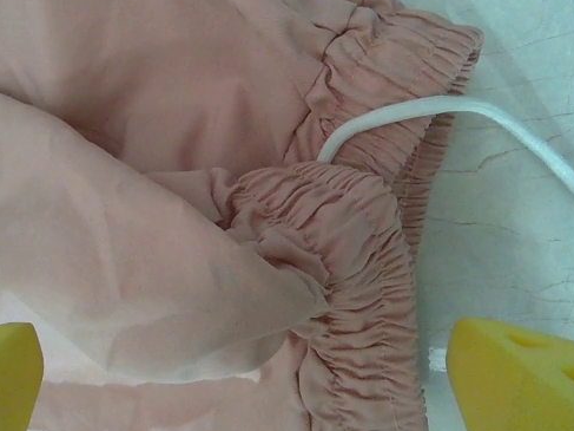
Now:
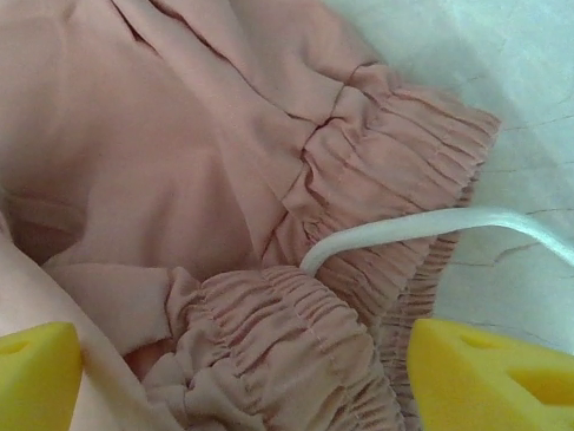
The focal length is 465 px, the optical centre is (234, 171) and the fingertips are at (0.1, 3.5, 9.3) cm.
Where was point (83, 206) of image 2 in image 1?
[123, 129]
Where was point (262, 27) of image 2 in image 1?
out of view
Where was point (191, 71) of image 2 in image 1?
out of view
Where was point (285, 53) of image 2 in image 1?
out of view
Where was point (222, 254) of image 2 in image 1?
[248, 165]
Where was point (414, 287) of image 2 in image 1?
[412, 191]
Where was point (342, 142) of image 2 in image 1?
[356, 47]
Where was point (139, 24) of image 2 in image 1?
out of view
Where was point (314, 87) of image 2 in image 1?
[333, 6]
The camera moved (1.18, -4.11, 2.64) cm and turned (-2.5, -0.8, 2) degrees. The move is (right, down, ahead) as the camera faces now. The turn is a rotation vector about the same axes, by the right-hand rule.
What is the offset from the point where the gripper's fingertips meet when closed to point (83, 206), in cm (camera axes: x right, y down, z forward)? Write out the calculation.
Match in image 1: (123, 129)
Lens distortion: small
With the camera's turn undone = (123, 129) rotated by (2.5, 0.8, -2) degrees = (128, 112)
Parallax in y = 112 - 206 = -94 px
Pixels from centre = 112 - 171 = -59 px
Depth = (focal length * move down - pixels from centre * move ahead) / parallax = (465 * (-4.11) - (-59) * 2.64) / (-94) = (-1911.15 - (-155.76)) / (-94) = -1755.39 / (-94) = 18.7 cm
Right of the camera = (x - centre x) * depth / focal length = (83 - 234) * 18.7 / 465 = -6.1 cm
Down from the camera = (y - centre y) * depth / focal length = (206 - 171) * 18.7 / 465 = 1.4 cm
From the fingertips = (right, down, depth) - fingertips = (-6.1, 1.4, 18.7) - (0.1, 3.5, 9.3) = (-6.2, -2.1, 9.4) cm
Between the fingers? no
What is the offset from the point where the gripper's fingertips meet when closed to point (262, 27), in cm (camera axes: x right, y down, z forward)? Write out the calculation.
Match in image 1: out of view, so can't triangulate
Depth ≈ 14.6 cm
Right of the camera = (x - centre x) * depth / focal length = (262 - 234) * 14.6 / 465 = 0.9 cm
Down from the camera = (y - centre y) * depth / focal length = (27 - 171) * 14.6 / 465 = -4.5 cm
From the fingertips = (right, down, depth) - fingertips = (0.9, -4.5, 14.6) - (0.1, 3.5, 9.3) = (0.8, -8.0, 5.3) cm
Between the fingers? no
